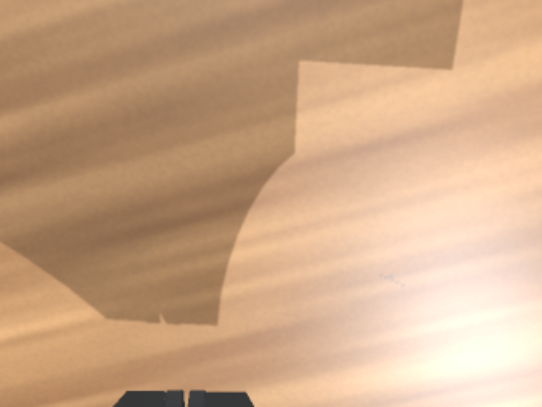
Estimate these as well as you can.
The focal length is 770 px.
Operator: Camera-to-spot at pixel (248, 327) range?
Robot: Roughly 10.8cm
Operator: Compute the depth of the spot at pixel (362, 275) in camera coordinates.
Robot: Roughly 10.3cm
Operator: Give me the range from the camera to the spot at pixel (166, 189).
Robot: Roughly 9.8cm
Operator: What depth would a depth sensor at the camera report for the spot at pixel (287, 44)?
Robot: Roughly 8.8cm
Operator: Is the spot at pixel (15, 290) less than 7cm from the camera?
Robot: No
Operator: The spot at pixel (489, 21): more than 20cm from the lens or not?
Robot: No
